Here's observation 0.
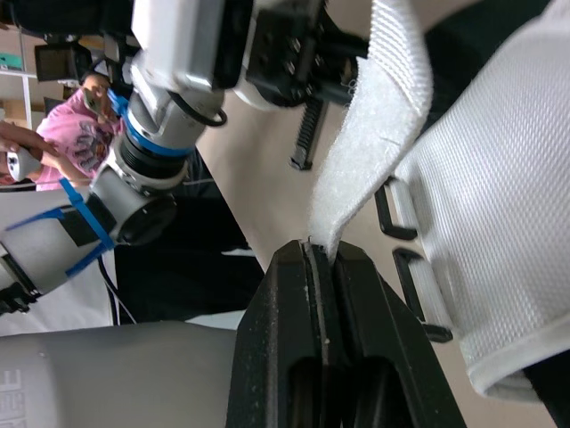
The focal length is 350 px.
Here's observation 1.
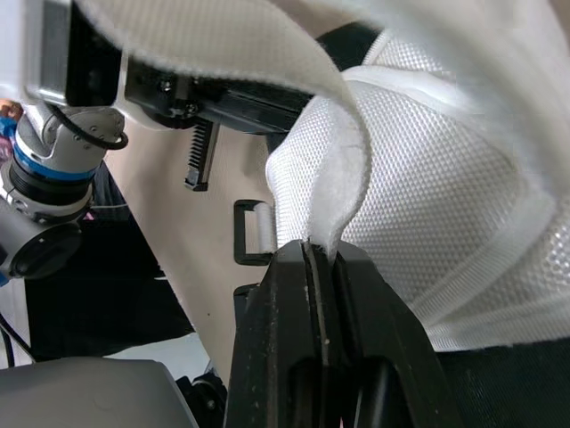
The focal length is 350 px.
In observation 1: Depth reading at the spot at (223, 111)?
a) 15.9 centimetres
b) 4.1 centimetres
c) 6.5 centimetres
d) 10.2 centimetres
a)
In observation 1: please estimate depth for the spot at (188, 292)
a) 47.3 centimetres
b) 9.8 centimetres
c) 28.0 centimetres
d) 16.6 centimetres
c)
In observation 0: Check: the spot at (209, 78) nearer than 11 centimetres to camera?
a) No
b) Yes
a)
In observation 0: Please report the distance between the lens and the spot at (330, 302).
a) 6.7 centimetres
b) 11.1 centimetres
a)
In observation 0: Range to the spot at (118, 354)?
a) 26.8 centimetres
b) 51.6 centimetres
a)
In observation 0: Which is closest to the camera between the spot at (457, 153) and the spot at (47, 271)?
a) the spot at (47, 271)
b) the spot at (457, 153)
b)
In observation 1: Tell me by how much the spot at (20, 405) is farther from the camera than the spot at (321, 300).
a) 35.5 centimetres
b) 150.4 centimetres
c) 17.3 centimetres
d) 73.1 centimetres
c)
